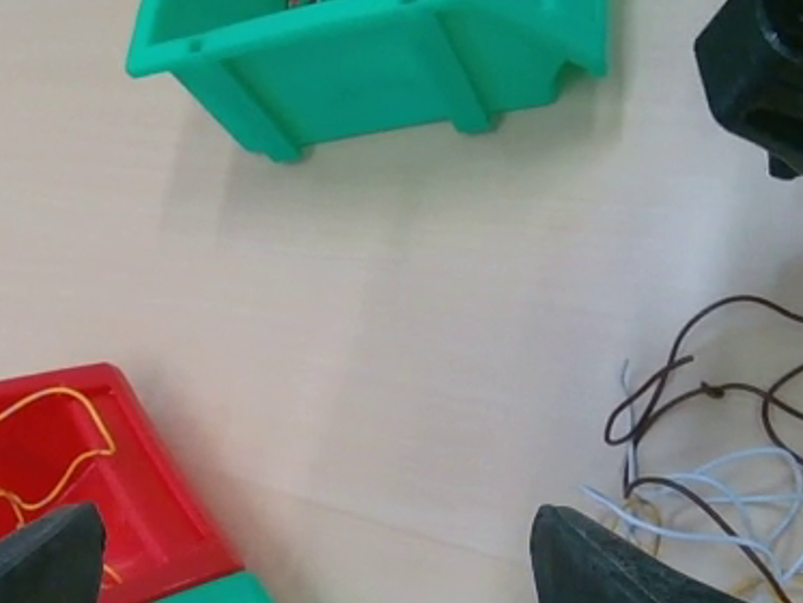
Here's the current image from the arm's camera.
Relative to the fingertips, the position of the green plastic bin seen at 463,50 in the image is higher.
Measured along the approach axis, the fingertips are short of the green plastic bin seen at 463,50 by 21.6 cm.
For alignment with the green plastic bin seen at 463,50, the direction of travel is right.
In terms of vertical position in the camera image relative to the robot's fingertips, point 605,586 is further down.
